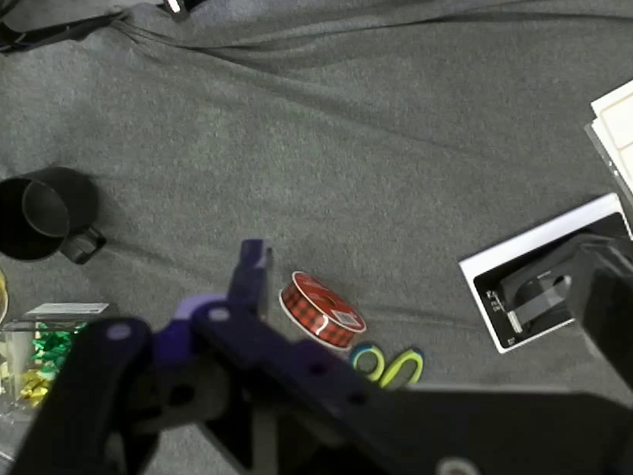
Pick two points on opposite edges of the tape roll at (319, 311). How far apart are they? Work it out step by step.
Physical size ≈ 8.9 cm
Opposite edges: (287, 285), (353, 339)
Size in the image = √((353 - 287)² + (339 - 285)²) = 85 px
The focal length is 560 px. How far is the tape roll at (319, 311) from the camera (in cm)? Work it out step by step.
Depth = focal length · physical size / size in the image = 560 · 8.9 / 85 = 58.6 cm
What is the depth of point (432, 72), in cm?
62.2
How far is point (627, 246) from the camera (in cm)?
64.6
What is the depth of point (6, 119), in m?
0.618
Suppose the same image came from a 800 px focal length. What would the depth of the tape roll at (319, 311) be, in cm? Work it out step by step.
Depth = focal length · physical size / size in the image = 800 · 8.9 / 85 = 83.8 cm
